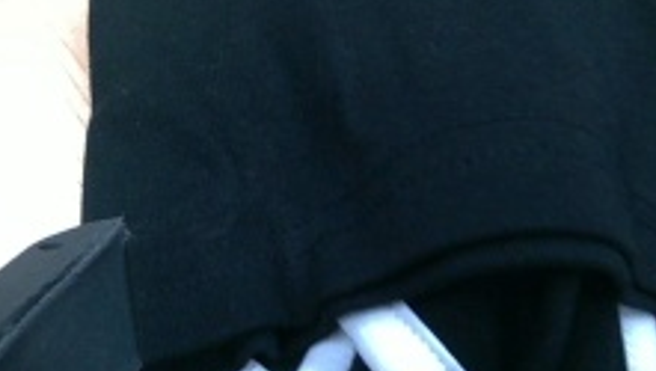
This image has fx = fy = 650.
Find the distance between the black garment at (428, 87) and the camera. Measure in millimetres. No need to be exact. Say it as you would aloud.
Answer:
one hundred ten millimetres
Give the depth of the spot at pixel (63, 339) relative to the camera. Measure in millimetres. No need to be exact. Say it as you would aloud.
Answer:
seventy millimetres
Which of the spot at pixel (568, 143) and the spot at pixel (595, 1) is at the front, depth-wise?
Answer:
the spot at pixel (568, 143)
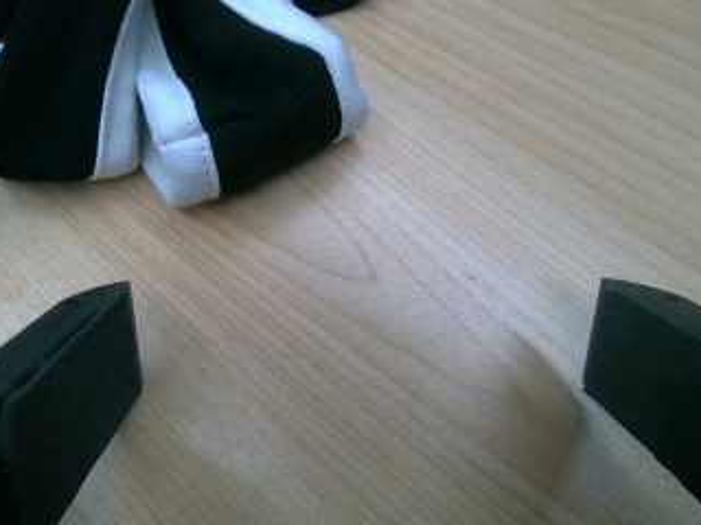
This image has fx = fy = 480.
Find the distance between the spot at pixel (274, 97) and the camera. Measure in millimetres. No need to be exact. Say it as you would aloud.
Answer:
one hundred three millimetres
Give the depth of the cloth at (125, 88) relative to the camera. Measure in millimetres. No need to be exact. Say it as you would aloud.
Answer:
one hundred three millimetres
